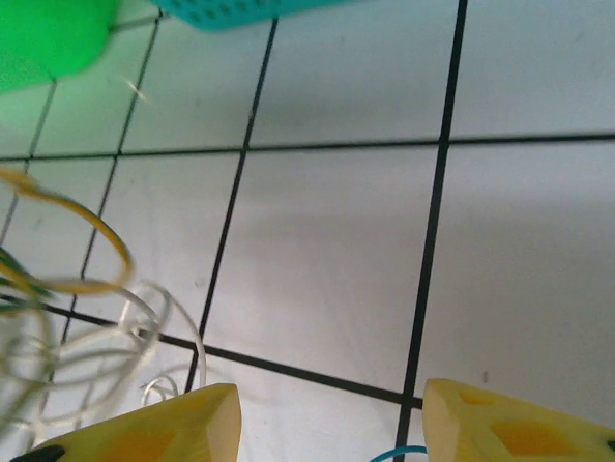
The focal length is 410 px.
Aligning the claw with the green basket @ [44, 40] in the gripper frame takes 17.8 centimeters left and 7.8 centimeters up.
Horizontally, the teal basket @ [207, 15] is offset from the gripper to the left.
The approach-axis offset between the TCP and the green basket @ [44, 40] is 22.1 centimeters.
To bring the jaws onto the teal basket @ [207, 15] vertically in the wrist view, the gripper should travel 9.0 centimeters up.
